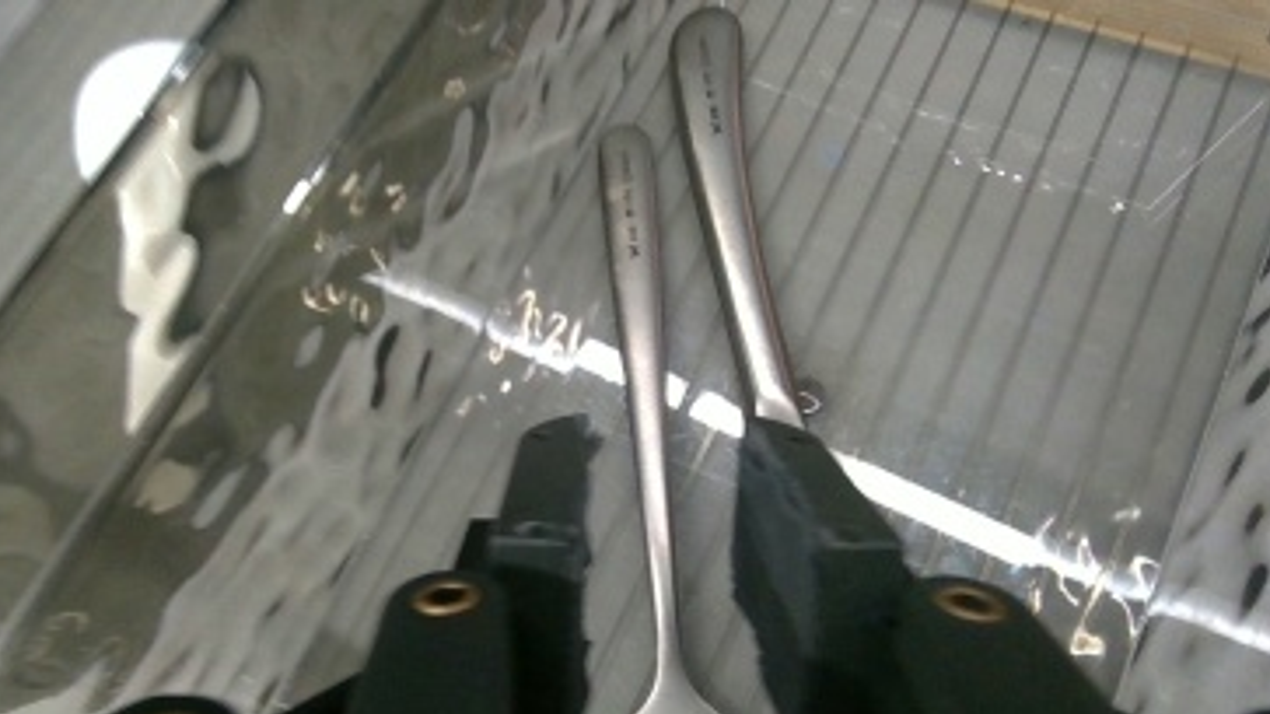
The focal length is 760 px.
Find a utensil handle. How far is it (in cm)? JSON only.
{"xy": [628, 155], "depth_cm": 18.6}
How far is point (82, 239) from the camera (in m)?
0.112
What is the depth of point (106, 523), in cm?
10.2
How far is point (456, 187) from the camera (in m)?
0.146
